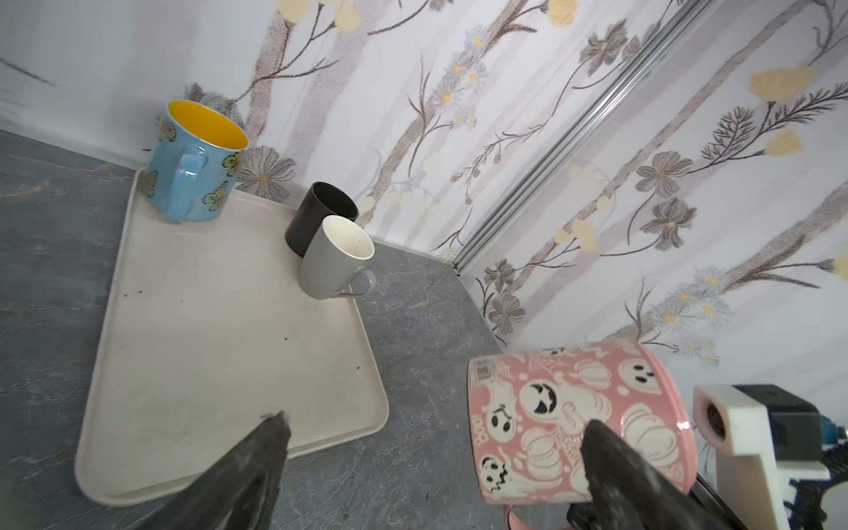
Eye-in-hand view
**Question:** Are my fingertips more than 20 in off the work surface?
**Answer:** No.

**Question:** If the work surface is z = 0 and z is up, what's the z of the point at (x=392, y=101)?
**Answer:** 9.7 in.

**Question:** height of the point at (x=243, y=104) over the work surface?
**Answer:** 4.7 in.

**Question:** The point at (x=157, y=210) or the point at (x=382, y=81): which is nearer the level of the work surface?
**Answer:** The point at (x=157, y=210).

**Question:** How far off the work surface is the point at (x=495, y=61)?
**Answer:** 16.3 in.

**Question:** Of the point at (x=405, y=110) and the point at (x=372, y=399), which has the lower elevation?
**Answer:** The point at (x=372, y=399).

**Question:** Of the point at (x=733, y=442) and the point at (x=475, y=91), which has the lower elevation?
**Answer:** The point at (x=733, y=442).

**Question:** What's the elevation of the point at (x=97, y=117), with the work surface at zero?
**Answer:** 0.8 in.

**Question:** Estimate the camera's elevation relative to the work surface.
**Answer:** 12.7 in.

